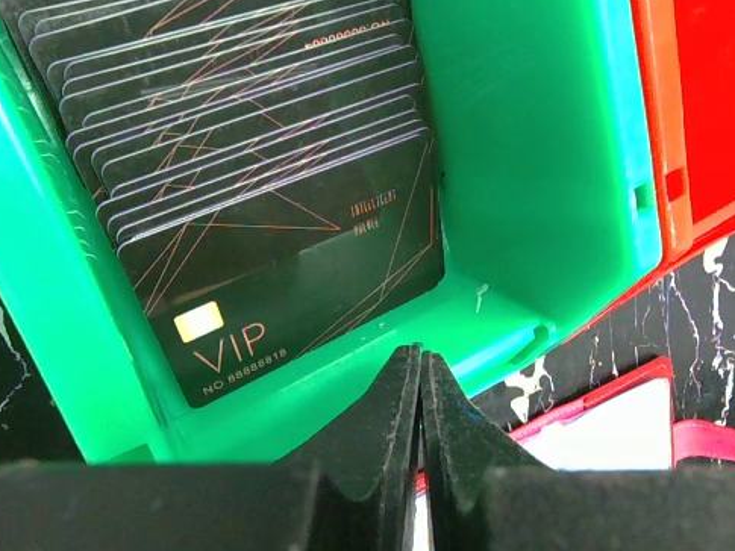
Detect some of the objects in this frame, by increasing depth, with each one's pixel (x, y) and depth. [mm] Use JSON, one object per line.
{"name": "black VIP card", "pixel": [249, 59], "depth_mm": 141}
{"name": "black VIP card", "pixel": [243, 115], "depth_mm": 144}
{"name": "black VIP card", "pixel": [312, 97], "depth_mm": 152}
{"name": "black VIP card", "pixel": [322, 133], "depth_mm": 156}
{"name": "black VIP card", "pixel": [228, 305], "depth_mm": 157}

